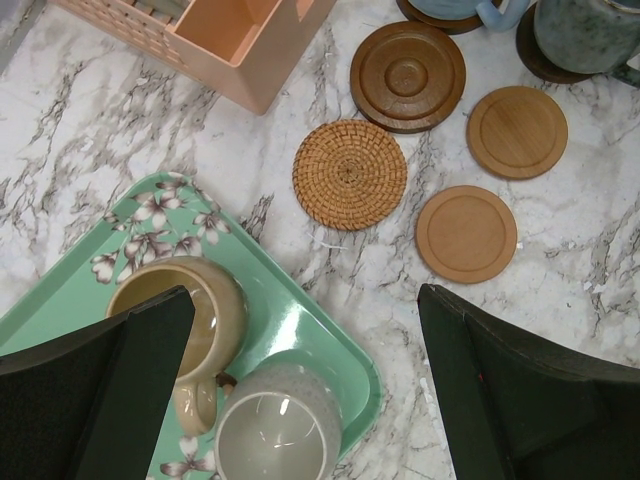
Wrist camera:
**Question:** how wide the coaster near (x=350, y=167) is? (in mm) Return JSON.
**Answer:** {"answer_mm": 106}

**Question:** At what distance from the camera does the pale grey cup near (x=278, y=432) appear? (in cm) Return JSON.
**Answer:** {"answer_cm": 34.0}

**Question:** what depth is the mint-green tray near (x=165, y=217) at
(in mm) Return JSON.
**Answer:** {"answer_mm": 378}

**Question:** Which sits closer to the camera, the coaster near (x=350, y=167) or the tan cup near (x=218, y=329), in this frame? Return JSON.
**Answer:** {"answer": "tan cup"}

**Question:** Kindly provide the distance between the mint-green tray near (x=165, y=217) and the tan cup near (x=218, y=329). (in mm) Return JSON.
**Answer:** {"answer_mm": 158}

